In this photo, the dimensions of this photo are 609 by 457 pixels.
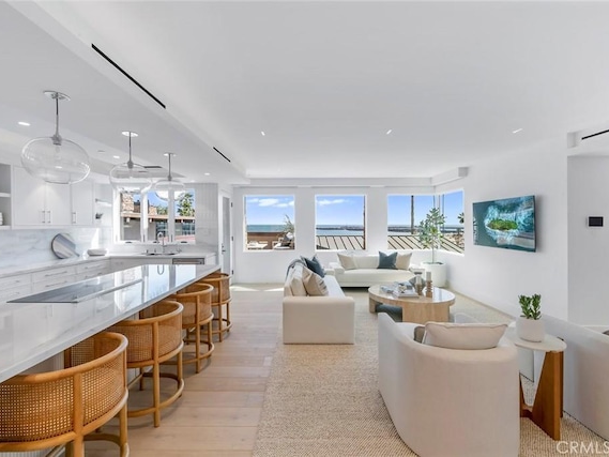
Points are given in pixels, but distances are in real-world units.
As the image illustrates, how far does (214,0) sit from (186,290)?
2805 millimetres

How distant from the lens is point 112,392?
1520mm

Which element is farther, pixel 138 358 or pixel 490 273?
pixel 490 273

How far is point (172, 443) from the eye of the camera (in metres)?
2.08

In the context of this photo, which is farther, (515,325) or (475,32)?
(515,325)

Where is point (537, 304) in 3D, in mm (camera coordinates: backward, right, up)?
(-2271, 1628, -531)

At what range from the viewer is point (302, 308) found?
3763 millimetres

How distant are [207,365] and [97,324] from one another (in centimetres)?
176

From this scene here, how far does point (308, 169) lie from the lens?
6.53m

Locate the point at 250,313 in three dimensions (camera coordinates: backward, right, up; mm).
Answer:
(-5100, -875, -1373)

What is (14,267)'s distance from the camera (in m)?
4.22

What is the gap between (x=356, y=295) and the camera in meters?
6.45

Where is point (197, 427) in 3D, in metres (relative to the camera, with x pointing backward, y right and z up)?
(-2.24, -0.77, -1.43)

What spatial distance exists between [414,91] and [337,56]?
0.94 meters

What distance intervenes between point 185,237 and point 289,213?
8.59 ft

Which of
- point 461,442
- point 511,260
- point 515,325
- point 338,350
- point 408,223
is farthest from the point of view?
point 408,223

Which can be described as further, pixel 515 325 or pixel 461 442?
pixel 515 325

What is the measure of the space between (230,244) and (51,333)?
19.8 feet

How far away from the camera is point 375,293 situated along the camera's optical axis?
4721 millimetres

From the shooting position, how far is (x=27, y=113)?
2.69 m

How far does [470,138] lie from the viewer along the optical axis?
4343 millimetres

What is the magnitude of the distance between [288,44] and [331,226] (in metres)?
6.29

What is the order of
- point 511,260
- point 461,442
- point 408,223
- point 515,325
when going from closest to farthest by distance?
point 461,442 → point 515,325 → point 511,260 → point 408,223
